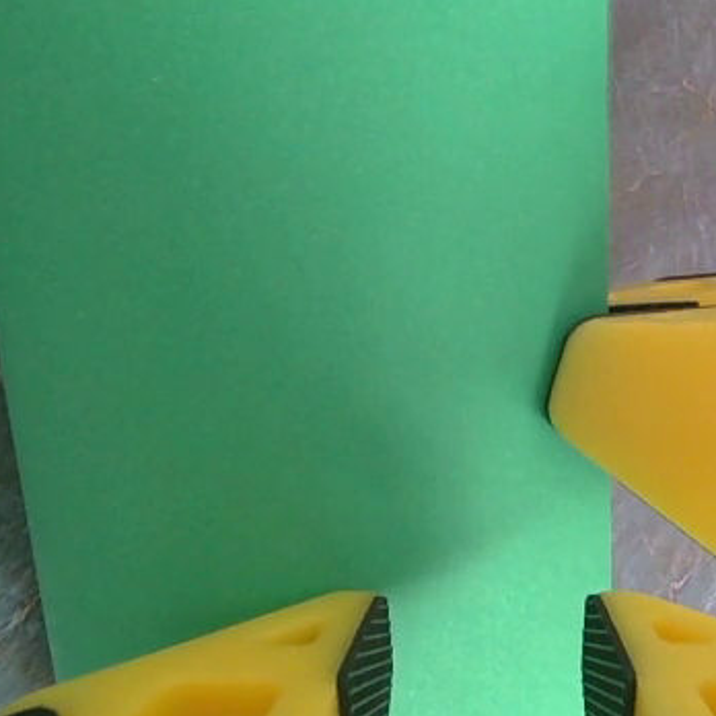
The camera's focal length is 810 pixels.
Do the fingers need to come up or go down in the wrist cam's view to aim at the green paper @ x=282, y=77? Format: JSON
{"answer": "up"}
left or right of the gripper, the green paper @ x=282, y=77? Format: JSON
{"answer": "left"}
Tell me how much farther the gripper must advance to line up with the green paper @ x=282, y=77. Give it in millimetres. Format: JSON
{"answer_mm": 19}
